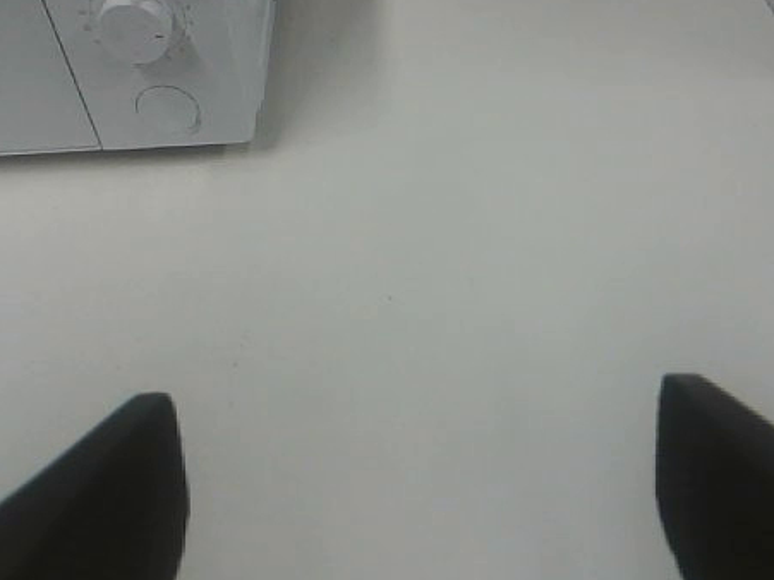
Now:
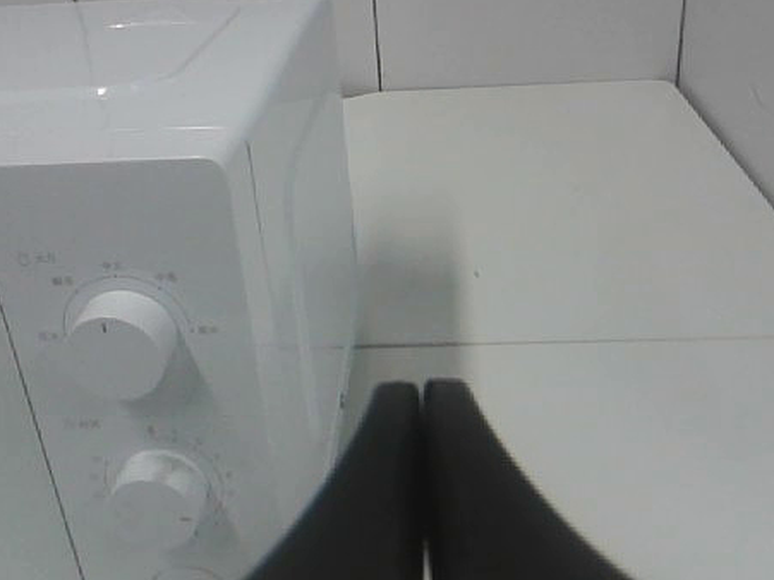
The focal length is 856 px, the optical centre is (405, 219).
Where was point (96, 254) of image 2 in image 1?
out of view
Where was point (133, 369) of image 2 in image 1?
out of view
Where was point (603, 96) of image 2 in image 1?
out of view
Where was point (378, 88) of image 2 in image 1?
out of view
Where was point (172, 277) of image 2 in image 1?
out of view
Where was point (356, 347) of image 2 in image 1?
out of view
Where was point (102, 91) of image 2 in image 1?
out of view
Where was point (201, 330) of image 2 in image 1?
out of view
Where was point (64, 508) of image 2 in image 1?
[61, 40]
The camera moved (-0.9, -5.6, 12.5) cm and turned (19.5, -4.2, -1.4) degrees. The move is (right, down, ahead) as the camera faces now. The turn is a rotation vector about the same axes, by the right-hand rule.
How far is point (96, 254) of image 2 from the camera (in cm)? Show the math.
In image 1: out of view, so can't triangulate
Depth ~ 30.0 cm
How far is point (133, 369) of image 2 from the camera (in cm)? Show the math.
In image 1: out of view, so can't triangulate
Depth ~ 30.4 cm
